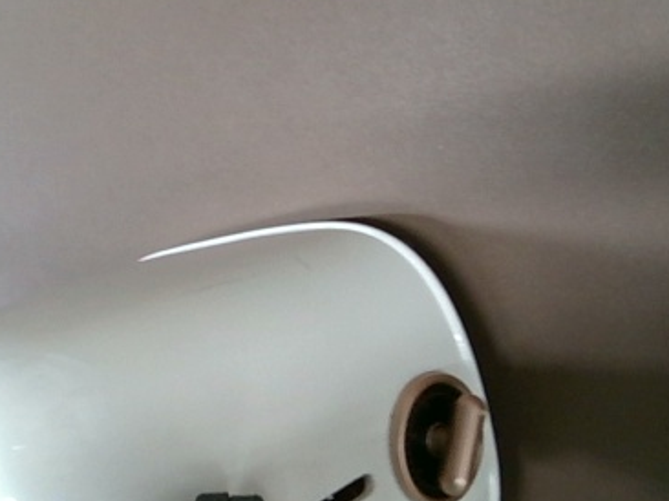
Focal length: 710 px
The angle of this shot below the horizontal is 43°.
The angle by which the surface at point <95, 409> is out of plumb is 4°.
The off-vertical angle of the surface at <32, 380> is 11°.
